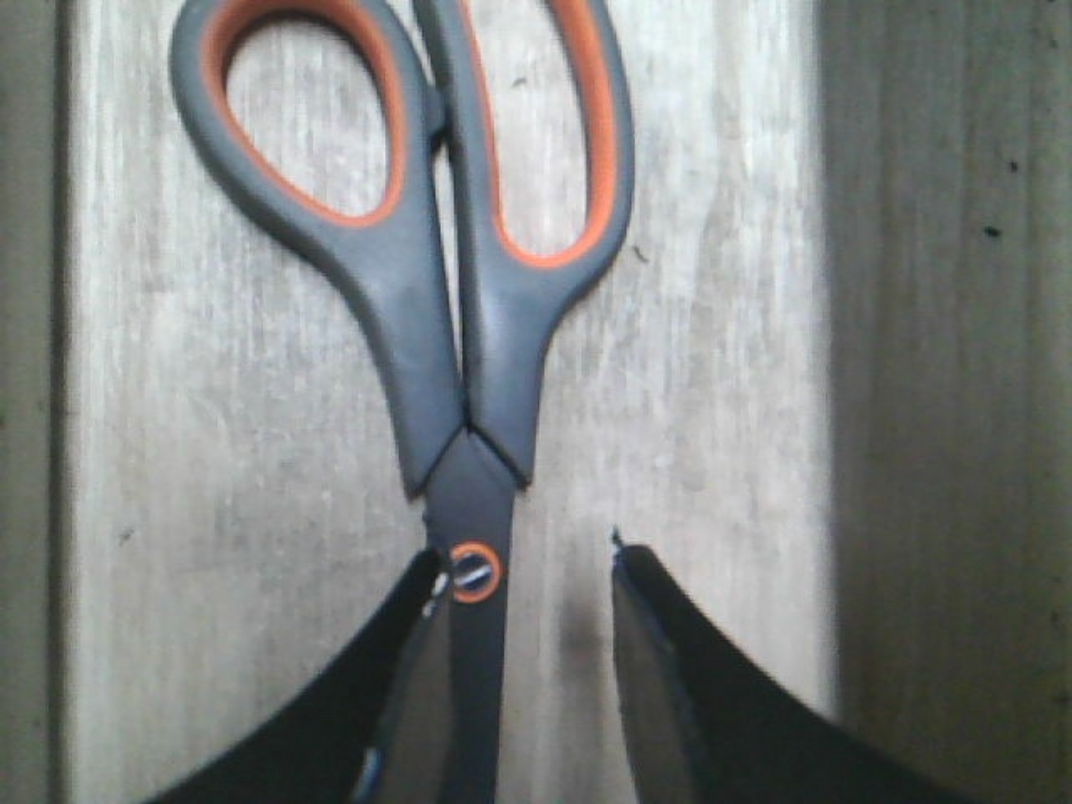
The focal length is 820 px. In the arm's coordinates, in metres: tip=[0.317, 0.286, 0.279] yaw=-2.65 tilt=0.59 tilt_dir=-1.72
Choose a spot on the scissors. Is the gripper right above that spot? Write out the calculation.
Scissors: at (471, 404)
Spot straight below the gripper: (479, 580)
Offset right in the picture ≈ -0.001 m
Offset up in the picture ≈ 0.031 m
Picture right, in the arm's axes = (cos(yaw), sin(yaw)) = (cos(-2.65), sin(-2.65)) = (-0.882, -0.472)
Picture up, in the arm's axes = (-sin(yaw), cos(yaw)) = (0.472, -0.882)
Move = offset right × picture right + offset up × picture up = -0.001 × (-0.882, -0.472) + 0.031 × (0.472, -0.882) = (0.016, -0.027) m
Target = tip + move = (0.317, 0.286) + (0.016, -0.027) = (0.333, 0.259) m
Distance to move = √(0.016² + (-0.027)²) = 0.031 m
Lined up (within 0.02 m)? 0.031 ≥ 0.02, so no
